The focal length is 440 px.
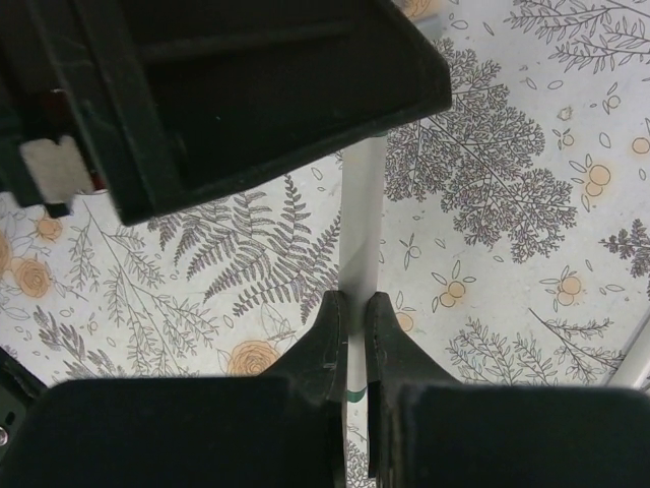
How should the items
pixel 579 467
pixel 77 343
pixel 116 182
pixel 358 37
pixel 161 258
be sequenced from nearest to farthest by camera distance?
1. pixel 579 467
2. pixel 116 182
3. pixel 358 37
4. pixel 161 258
5. pixel 77 343

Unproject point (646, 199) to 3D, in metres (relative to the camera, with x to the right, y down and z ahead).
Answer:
(0.166, -0.023, 0.211)

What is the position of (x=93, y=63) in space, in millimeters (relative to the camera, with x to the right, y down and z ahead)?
(-32, -25, 64)

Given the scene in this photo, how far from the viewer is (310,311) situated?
0.877 ft

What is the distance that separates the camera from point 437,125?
237 millimetres

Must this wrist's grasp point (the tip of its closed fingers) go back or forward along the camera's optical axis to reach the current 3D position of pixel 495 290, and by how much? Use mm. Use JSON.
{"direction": "forward", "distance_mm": 88}

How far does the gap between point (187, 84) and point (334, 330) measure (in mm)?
61

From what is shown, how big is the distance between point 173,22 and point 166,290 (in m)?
0.24

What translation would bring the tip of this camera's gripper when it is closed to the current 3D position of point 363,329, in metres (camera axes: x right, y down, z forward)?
(-0.003, 0.001, -0.042)

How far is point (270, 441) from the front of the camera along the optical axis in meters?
0.03

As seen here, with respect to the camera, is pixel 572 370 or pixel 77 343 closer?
pixel 572 370

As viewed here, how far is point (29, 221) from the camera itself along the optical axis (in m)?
0.32

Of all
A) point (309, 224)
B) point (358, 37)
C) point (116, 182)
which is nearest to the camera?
point (116, 182)

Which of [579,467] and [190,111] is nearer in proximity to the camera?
[579,467]

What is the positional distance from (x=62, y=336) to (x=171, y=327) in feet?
0.28

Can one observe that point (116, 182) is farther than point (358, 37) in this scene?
No

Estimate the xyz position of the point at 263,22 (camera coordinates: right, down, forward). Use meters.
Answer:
(-0.012, -0.043, 0.086)

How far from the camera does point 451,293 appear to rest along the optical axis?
24.3 centimetres

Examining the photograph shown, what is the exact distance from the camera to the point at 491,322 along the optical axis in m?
0.24

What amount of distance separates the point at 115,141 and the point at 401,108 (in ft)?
0.21

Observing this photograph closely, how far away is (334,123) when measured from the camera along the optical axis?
3.91 inches

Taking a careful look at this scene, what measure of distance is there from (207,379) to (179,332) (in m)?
0.28

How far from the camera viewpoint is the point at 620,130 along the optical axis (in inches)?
8.35

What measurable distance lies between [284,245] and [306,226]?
1.8 centimetres

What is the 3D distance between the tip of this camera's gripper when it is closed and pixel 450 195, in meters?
0.12

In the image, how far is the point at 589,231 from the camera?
22.0cm

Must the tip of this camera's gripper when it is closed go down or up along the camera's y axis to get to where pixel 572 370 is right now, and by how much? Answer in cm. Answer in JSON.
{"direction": "down", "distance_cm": 5.0}
